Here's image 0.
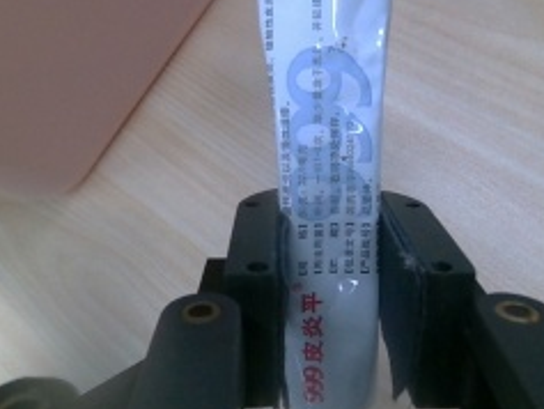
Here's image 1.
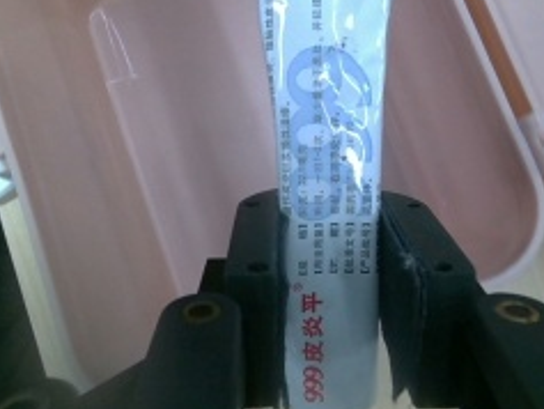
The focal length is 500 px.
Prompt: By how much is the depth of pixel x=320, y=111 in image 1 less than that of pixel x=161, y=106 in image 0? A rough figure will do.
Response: 0.10 m.

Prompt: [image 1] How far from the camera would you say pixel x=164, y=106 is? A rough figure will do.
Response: Around 0.29 m.

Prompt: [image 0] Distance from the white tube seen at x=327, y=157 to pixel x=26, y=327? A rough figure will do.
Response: Around 0.16 m.

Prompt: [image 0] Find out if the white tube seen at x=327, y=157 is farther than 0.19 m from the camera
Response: No.

